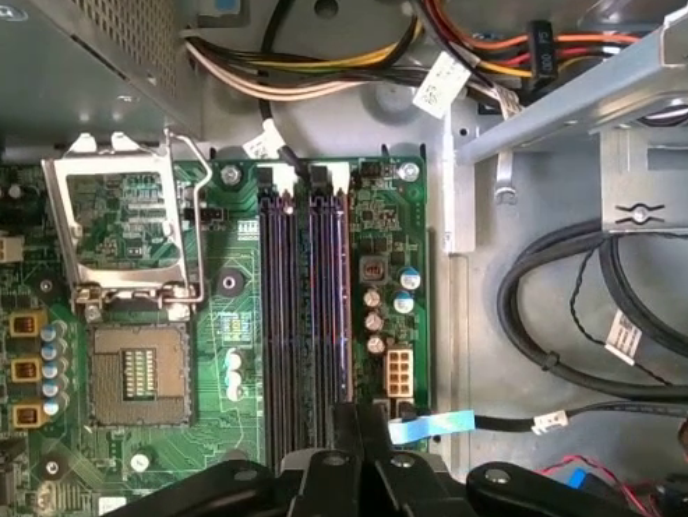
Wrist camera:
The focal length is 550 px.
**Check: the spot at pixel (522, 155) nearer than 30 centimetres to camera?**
Yes.

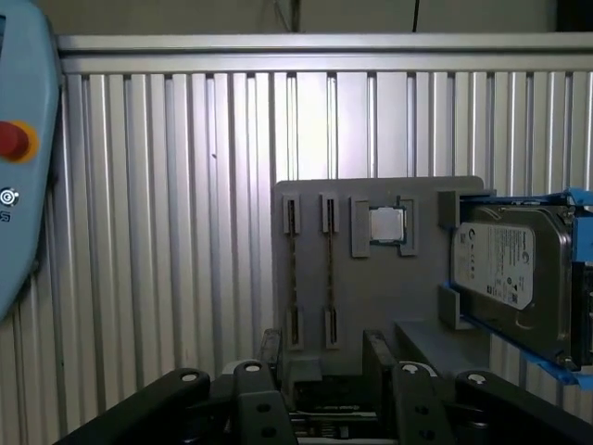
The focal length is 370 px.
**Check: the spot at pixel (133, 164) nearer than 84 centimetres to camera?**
Yes.

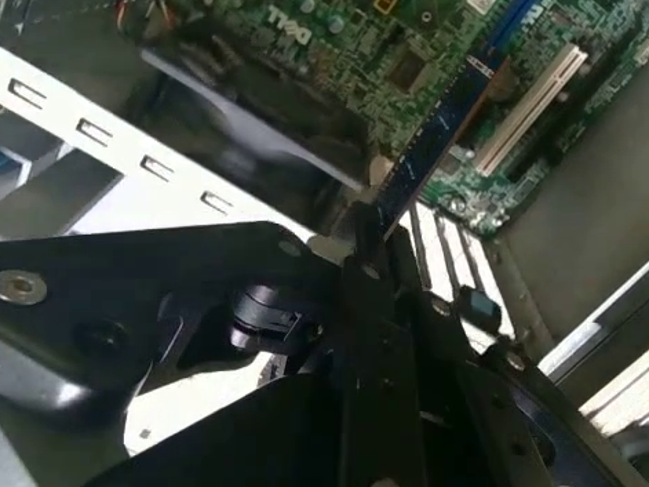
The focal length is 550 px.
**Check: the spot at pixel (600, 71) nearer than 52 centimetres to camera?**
Yes.

